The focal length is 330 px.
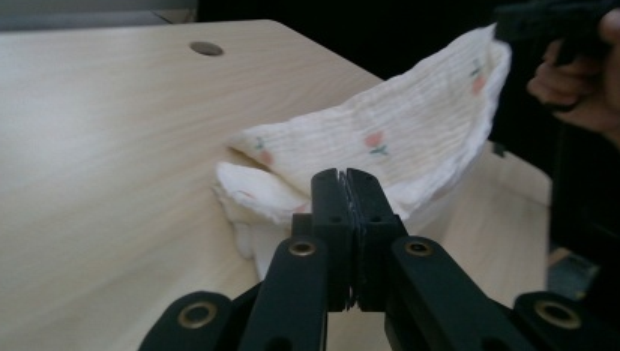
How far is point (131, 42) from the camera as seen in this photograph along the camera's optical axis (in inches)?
16.83

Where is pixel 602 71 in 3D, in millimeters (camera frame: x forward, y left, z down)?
(290, -262, -94)

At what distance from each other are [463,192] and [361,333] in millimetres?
251

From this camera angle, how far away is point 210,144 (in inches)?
12.71

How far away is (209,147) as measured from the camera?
0.318 meters

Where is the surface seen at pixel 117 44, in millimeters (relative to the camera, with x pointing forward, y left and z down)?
(415, 248, -169)

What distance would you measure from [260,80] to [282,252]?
1.380ft

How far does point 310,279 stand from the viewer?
0.203 ft

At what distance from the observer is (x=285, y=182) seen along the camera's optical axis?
28.5 centimetres

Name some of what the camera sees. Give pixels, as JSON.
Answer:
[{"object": "cloth", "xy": [383, 146]}]

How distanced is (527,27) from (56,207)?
14.72 inches

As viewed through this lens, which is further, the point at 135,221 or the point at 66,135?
the point at 66,135

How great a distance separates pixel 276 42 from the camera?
0.586 meters

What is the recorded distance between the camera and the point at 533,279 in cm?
31.9

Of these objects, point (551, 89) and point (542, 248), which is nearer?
point (551, 89)

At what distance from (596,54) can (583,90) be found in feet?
0.113

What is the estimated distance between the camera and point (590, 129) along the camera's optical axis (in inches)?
13.03

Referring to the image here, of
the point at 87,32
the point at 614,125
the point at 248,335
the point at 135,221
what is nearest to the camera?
the point at 248,335
